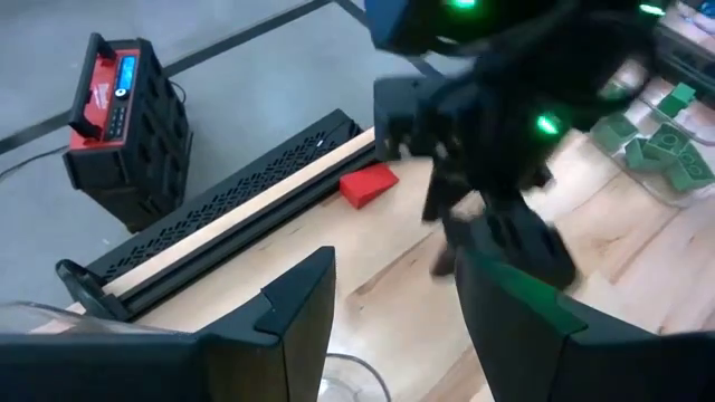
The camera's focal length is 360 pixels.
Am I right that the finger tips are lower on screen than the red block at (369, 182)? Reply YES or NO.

YES.

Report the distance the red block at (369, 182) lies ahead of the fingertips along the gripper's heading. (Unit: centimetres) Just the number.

26.3

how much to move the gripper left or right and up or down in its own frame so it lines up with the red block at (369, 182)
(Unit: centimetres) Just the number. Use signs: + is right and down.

[-0.3, 5.1]

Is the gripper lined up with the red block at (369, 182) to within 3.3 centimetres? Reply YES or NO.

NO.

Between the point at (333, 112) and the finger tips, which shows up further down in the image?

The finger tips.

